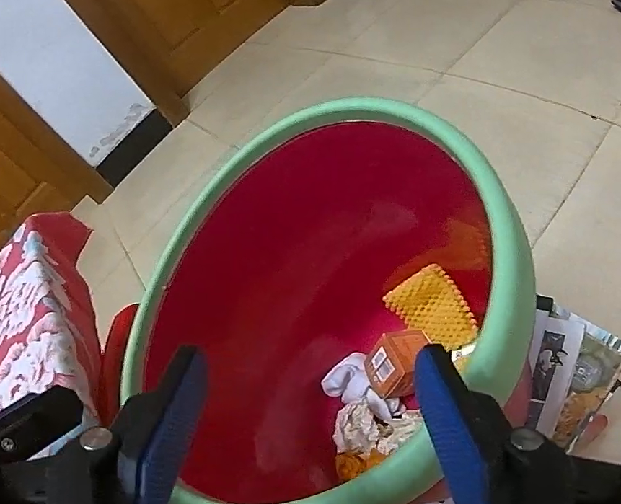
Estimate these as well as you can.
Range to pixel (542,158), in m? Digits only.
0.816

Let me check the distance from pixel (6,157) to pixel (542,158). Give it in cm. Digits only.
194.6

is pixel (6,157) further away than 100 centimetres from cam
Yep

